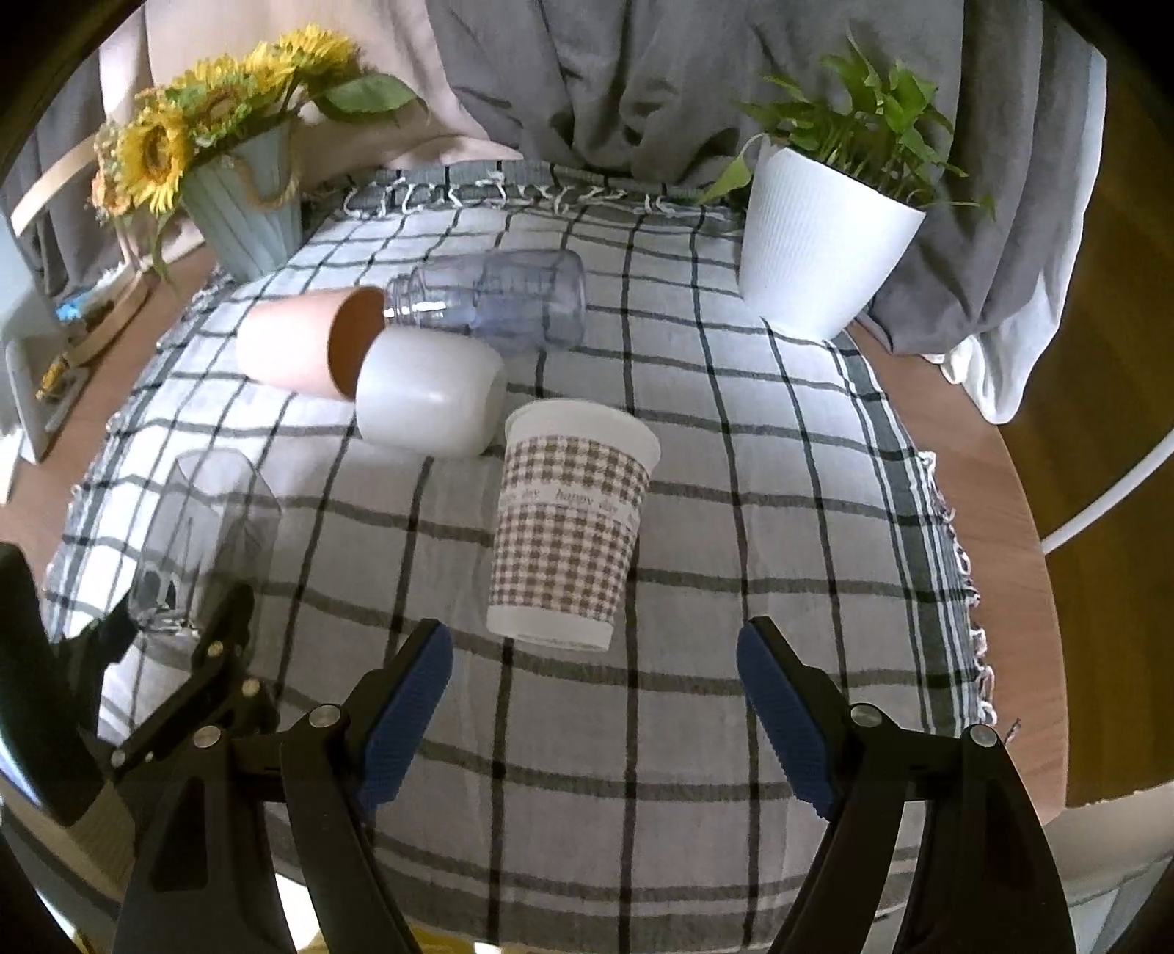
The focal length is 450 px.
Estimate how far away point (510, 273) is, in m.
0.245
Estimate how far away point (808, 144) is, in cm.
21.1
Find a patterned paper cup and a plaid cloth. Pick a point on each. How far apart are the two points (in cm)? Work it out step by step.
Patterned paper cup: at (580, 461), depth ≈ 17.6 cm
Plaid cloth: at (605, 803), depth ≈ 16.6 cm
Gap in the image plane ≈ 14.8 cm
Depth gap = 17.6 − 16.6 = 1.0 cm
Straight-line distance = √(gap in the image plane² + depth gap²) = √(14.8² + 1.0²) = 14.8 cm
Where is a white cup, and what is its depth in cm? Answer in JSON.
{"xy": [430, 392], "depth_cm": 20.0}
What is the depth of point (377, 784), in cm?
6.3
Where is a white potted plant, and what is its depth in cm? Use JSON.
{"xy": [845, 187], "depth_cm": 20.7}
